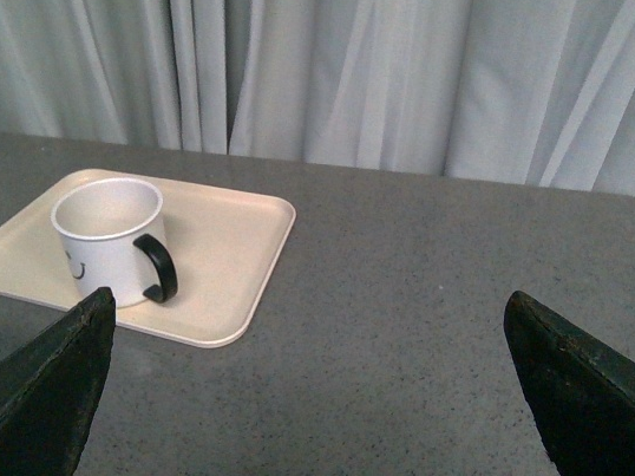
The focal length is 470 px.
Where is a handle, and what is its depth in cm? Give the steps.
Pixel: (159, 293)
Endpoints: (150, 235), (163, 301)
Apparent size = √((163 - 150)² + (301 - 235)²) = 67 px
True size ≈ 5.8 cm
Distance from the camera = focal length × true size / apparent size = 470 × 5.8 / 67 = 40.7 cm
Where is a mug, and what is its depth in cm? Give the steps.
Pixel: (107, 221)
Endpoints: (101, 179), (124, 306)
Apparent size = √((124 - 101)² + (306 - 179)²) = 129 px
True size ≈ 12.1 cm
Distance from the camera = focal length × true size / apparent size = 470 × 12.1 / 129 = 44.1 cm
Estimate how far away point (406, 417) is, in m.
0.332
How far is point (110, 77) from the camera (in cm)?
65.9
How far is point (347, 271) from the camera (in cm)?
46.5
